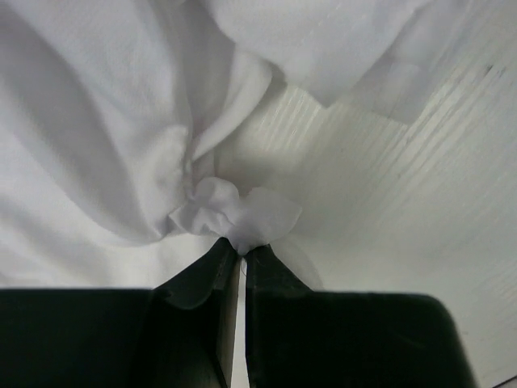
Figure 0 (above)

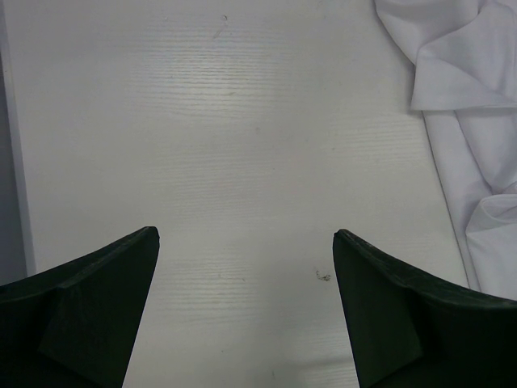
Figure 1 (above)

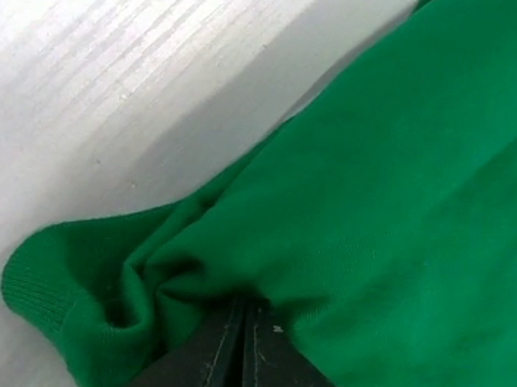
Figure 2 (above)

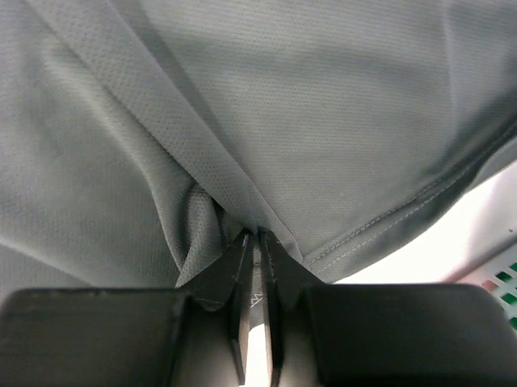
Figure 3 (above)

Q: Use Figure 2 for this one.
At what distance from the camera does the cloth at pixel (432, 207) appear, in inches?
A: Looks like 6.2 inches.
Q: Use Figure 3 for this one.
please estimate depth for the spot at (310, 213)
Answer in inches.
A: I'd estimate 6.3 inches.
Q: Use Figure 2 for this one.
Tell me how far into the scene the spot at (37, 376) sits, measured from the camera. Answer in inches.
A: Its depth is about 5.3 inches.
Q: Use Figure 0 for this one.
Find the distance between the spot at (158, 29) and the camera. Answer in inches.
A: That's 4.2 inches.
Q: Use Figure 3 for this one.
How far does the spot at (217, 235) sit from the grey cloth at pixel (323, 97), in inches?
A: It's about 3.0 inches.
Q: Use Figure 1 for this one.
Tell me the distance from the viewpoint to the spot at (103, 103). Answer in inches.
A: Its depth is about 11.4 inches.
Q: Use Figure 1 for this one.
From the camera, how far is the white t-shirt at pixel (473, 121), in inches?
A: 12.1 inches from the camera.
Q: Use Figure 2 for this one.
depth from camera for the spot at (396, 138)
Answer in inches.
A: Somewhere near 5.5 inches.
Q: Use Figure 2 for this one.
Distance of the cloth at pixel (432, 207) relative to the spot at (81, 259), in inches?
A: Around 3.7 inches, point to point.
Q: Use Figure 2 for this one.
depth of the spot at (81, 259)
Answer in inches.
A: Approximately 5.1 inches.
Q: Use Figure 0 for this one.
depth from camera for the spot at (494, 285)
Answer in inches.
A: 5.5 inches.
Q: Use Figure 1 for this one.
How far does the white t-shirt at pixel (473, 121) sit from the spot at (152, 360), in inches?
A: That's roughly 15.9 inches.
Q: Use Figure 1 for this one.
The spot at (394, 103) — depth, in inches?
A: Somewhere near 12.1 inches.
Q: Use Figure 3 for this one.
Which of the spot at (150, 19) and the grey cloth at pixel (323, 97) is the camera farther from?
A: Looks like the grey cloth at pixel (323, 97).
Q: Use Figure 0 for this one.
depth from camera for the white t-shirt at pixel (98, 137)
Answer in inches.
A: About 5.3 inches from the camera.
